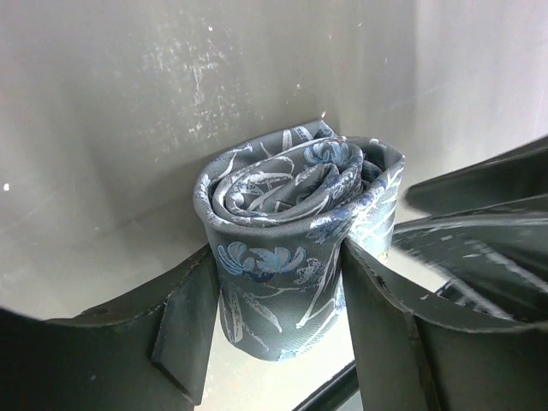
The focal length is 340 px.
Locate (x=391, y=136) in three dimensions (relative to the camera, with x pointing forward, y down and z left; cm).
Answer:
(19.8, -4.1, -6.7)

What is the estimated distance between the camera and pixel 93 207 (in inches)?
4.75

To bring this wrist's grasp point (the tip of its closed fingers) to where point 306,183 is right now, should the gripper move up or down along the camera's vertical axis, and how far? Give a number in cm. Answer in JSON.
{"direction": "up", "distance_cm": 2.8}

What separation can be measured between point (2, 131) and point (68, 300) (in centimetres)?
6.5

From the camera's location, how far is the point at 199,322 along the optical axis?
10.9 centimetres

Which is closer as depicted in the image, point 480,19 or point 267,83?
point 267,83

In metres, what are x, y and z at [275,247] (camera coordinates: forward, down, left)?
(0.111, 0.014, 0.001)

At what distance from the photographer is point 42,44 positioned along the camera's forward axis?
9.8cm

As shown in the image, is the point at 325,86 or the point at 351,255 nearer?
the point at 351,255

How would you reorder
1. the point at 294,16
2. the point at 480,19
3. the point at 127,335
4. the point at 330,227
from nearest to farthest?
the point at 127,335
the point at 330,227
the point at 294,16
the point at 480,19

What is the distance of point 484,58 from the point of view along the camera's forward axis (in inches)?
8.80

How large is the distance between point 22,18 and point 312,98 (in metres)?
0.109

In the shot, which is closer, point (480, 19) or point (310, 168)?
point (310, 168)

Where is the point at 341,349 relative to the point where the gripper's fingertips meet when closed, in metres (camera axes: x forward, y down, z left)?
(0.096, 0.087, -0.045)

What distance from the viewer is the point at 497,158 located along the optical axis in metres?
0.161

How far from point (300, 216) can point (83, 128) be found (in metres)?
0.079

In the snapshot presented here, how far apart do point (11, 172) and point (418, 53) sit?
0.197 meters

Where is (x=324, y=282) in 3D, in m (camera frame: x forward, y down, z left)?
(0.127, 0.029, -0.017)

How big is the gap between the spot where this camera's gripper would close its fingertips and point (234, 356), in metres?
0.079

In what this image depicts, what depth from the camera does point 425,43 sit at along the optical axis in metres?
0.187

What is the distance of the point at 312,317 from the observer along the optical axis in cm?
13.3

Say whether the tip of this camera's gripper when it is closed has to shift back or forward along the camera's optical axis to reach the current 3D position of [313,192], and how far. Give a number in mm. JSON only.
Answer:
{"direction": "back", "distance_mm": 24}

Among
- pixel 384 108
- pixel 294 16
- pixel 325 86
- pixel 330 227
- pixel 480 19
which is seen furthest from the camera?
pixel 480 19

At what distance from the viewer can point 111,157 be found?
0.389 feet

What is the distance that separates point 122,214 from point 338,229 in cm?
8.1

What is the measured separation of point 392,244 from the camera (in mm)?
161

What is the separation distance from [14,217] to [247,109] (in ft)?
0.300
